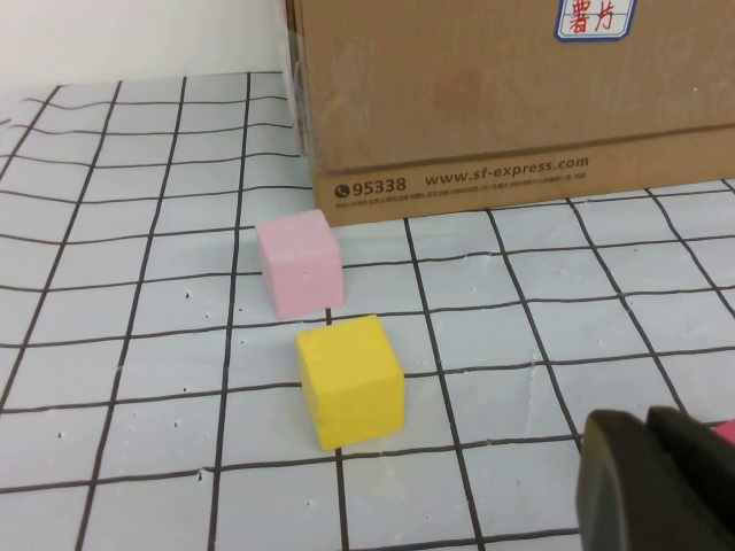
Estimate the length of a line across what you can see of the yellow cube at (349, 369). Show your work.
Actual size ≈ 4.9 cm
Endpoints: (338, 324), (368, 440)
Size in pixels = √((368 - 338)² + (440 - 324)²) = 120 px
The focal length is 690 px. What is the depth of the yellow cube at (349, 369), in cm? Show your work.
Distance = focal length · actual size / size in pixels = 690 · 4.9 / 120 = 28.2 cm
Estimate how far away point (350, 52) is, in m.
0.323
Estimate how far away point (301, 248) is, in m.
0.325
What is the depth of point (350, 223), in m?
0.395
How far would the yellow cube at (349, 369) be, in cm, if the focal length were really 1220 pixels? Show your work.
Distance = focal length · actual size / size in pixels = 1220 · 4.9 / 120 = 49.8 cm
